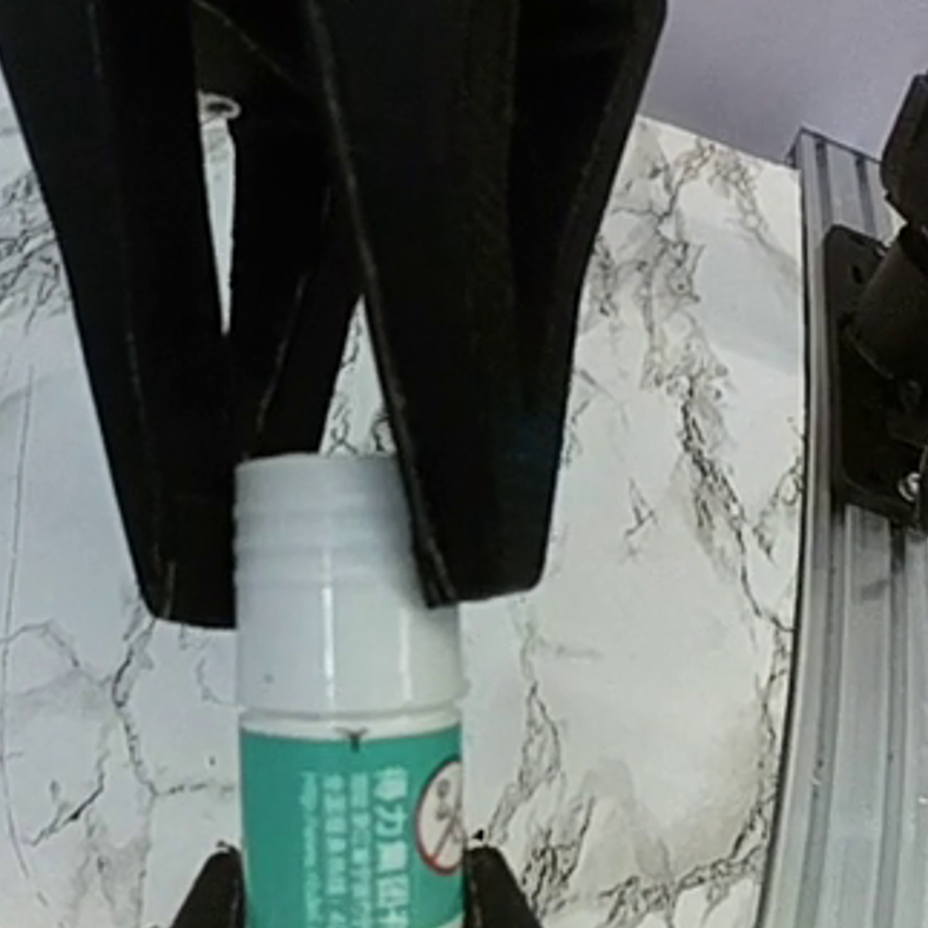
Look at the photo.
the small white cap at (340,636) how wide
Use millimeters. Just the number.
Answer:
15
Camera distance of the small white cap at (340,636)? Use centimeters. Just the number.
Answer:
7.3
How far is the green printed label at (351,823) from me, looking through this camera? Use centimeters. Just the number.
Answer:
7.0
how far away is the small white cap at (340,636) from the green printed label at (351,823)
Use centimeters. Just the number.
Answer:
1.5
